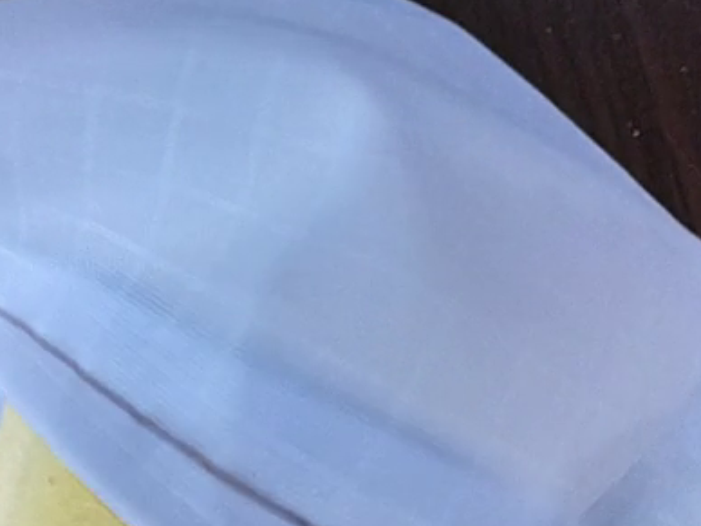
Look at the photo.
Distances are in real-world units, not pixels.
the point at 586,100–the point at 606,15 distance: 0.9in.
camera range to the point at 62,507: 2.6in.
the point at 586,100 depth estimate: 5.8in.
measured depth of the point at 658,123: 5.7in.
est. distance the point at 62,507 to the point at 698,40: 6.6in.
the point at 698,40 depth: 5.3in.
